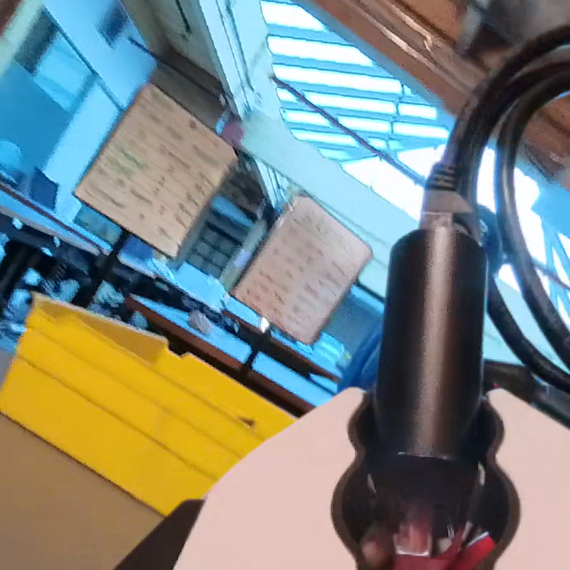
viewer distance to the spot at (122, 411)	0.51 m
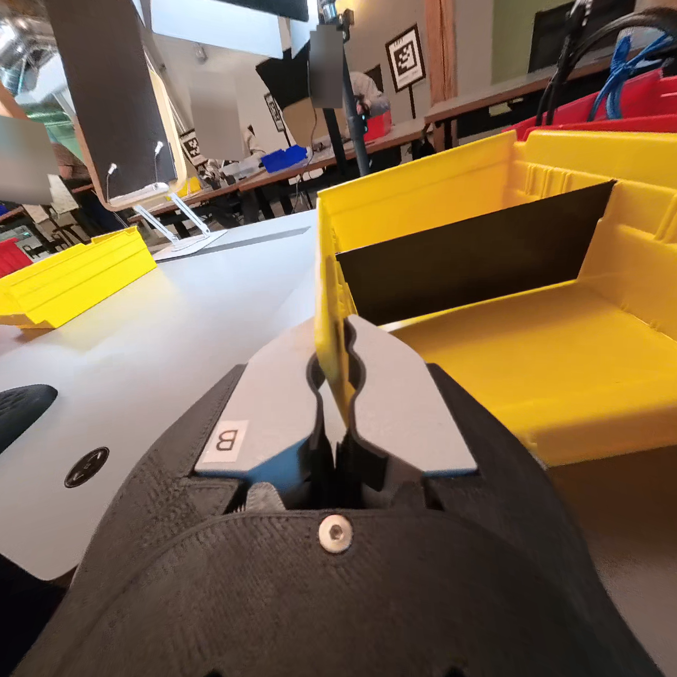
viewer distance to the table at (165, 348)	0.37 m
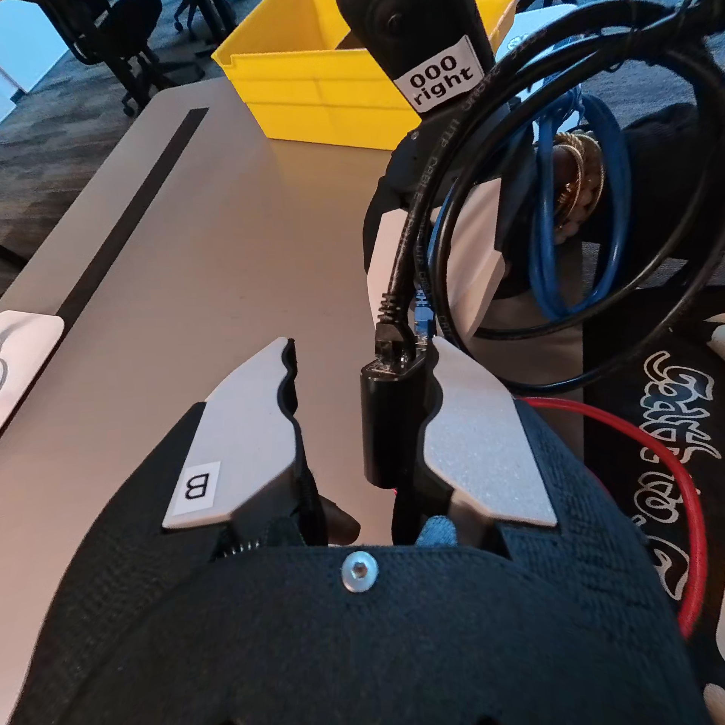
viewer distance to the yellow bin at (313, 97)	0.35 m
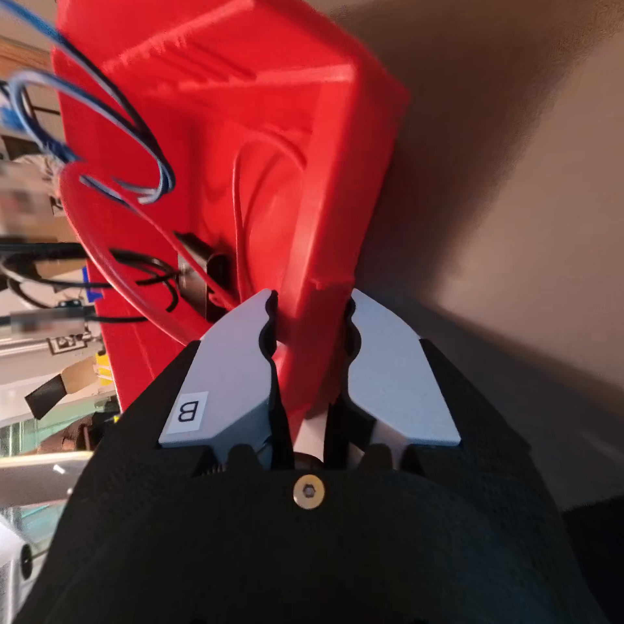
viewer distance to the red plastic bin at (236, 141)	0.20 m
